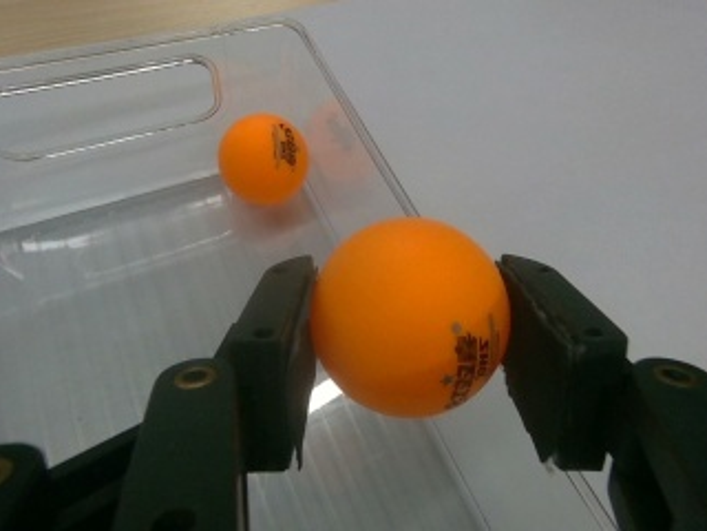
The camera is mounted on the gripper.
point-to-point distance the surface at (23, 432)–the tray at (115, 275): 6.8 centimeters.
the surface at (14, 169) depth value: 22.6 centimeters.
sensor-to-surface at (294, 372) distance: 7.8 centimeters.
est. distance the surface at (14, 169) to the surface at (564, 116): 30.3 centimeters.
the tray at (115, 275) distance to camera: 20.8 centimeters.
